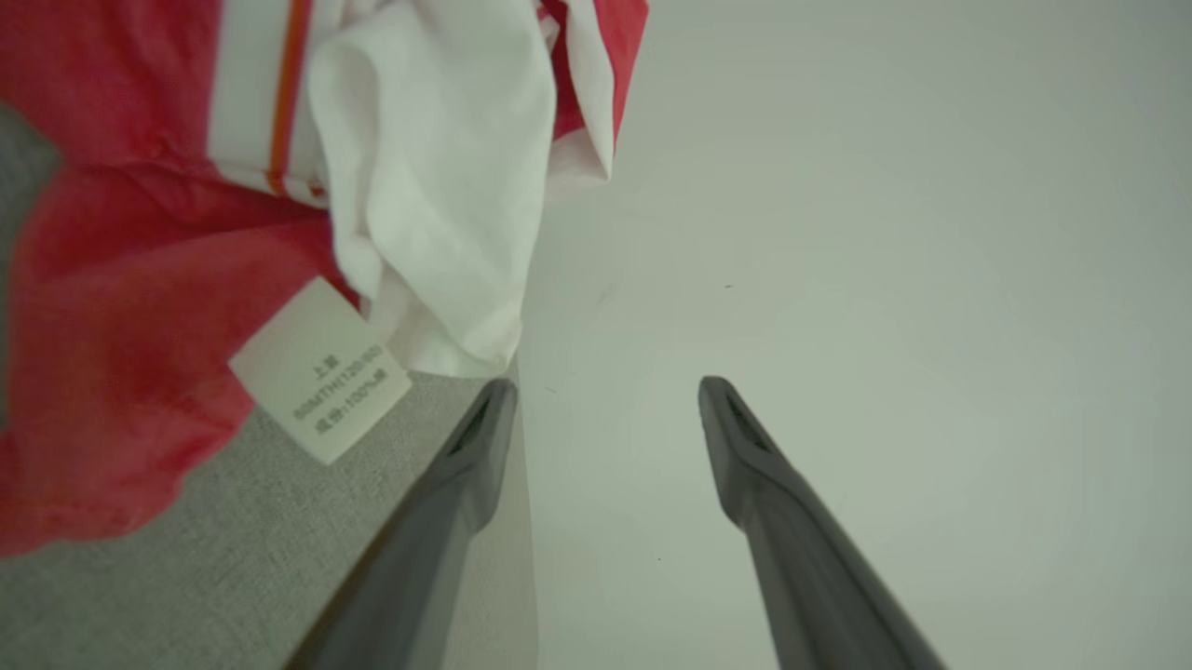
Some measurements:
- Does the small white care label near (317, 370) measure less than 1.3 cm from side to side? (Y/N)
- N
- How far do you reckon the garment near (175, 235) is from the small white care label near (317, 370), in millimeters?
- It's about 38 mm.
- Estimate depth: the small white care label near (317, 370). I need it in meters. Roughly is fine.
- Looks like 0.09 m.
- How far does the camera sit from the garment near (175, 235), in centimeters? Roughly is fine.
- Maybe 8 cm.
